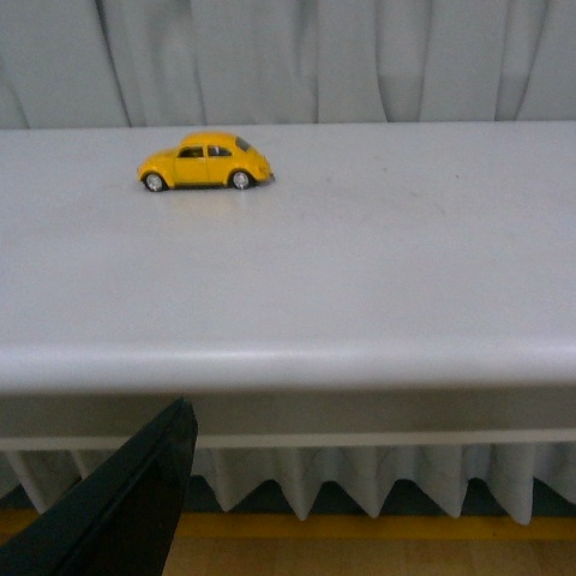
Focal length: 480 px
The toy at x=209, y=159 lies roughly 39.4cm from the fingertips.
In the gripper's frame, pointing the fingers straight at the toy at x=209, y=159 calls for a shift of 12.0cm left and 4.4cm down.
